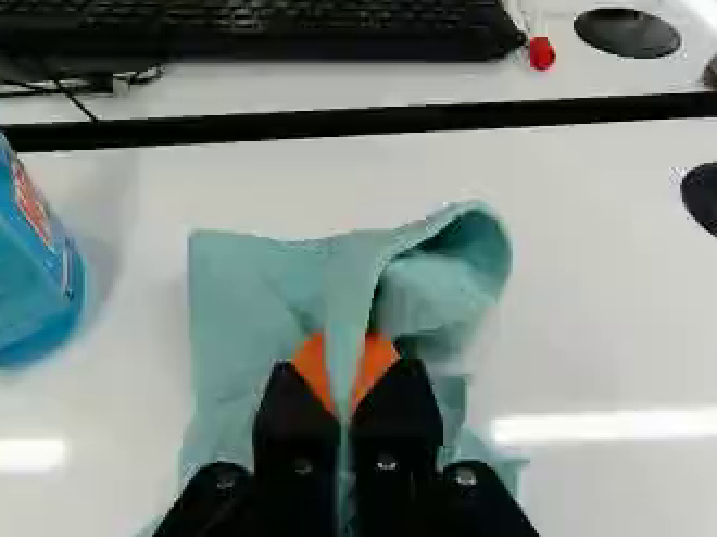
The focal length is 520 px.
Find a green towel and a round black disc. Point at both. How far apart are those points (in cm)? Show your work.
Green towel: at (270, 301), depth ≈ 23.4 cm
Round black disc: at (622, 31), depth ≈ 46.3 cm
Offset across the image ≈ 35.9 cm
Depth offset = 46.3 - 23.4 = 22.9 cm
Distance = √(offset across the image² + depth offset²) = √(35.9² + 22.9²) = 42.6 cm
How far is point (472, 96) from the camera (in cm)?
40.1
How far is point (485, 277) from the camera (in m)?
0.19
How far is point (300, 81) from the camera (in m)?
0.42
